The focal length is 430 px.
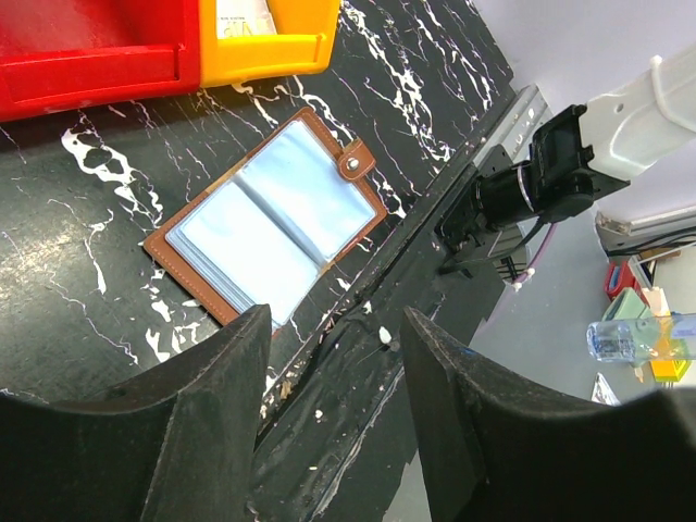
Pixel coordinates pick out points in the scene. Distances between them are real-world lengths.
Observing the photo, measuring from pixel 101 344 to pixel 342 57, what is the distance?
0.328 metres

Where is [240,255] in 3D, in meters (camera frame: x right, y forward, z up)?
(-0.066, 0.285, 0.006)

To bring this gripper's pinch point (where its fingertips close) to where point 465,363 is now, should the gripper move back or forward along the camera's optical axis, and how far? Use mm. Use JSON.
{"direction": "back", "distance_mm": 58}

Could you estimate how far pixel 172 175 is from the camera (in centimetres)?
28.1

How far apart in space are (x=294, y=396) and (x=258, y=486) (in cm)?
6.2

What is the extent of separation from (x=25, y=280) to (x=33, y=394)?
0.193 feet

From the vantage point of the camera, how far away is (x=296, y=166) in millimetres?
309

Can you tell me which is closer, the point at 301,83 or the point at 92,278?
the point at 92,278

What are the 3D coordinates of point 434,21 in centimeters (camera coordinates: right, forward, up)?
(11.8, 52.8, 30.4)

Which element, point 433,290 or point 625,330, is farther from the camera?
point 625,330

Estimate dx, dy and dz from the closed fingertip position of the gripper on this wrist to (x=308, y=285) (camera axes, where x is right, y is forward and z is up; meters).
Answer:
(-0.021, 0.163, 0.003)

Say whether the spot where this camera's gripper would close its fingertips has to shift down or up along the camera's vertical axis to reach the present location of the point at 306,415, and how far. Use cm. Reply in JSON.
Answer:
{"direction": "down", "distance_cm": 9.1}

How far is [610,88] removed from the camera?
1.979ft

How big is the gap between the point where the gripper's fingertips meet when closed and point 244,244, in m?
0.155

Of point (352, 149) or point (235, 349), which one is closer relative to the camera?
point (235, 349)

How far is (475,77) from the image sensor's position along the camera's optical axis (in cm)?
56.0

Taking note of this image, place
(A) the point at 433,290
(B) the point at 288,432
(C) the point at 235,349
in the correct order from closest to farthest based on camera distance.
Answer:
(C) the point at 235,349 → (B) the point at 288,432 → (A) the point at 433,290

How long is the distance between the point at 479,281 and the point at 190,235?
0.317m

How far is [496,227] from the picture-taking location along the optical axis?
47.5cm

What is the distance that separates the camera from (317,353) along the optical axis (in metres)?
0.324

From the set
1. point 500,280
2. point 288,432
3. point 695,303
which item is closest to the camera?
point 288,432

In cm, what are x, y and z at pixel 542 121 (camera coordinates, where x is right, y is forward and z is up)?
(31.3, 65.4, 22.2)

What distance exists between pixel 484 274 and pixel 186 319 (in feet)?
1.081

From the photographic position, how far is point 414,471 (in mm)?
351

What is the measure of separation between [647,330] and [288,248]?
0.509 metres

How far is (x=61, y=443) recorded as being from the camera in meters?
0.042

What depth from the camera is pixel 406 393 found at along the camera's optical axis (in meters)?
0.363
